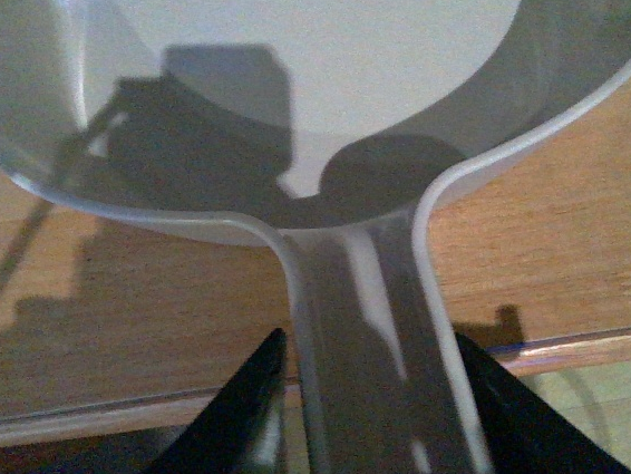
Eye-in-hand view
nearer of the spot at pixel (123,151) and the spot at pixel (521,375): spot at pixel (521,375)
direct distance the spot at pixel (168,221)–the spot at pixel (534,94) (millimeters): 139
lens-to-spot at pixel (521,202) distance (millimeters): 157
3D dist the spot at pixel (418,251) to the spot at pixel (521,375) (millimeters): 89
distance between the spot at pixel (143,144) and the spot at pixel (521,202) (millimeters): 145
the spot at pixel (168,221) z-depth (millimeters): 95
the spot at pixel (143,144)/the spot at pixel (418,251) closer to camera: spot at pixel (418,251)
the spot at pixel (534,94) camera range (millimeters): 162
